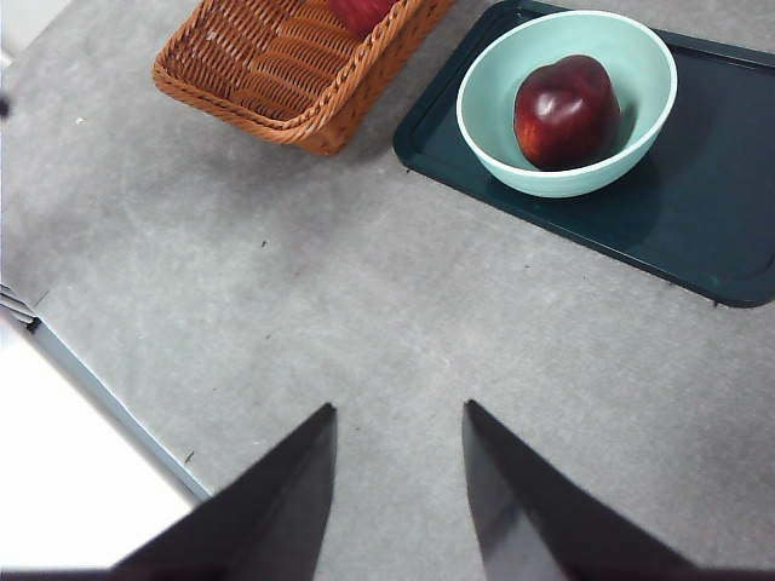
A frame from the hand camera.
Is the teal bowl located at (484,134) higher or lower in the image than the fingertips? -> Higher.
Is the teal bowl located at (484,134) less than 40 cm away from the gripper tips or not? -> Yes.
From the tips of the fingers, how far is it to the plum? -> 24.6 cm.
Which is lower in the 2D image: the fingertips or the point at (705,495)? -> The point at (705,495).
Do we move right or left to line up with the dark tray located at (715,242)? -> Right.
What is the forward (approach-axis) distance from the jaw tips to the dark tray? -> 18.9 cm.
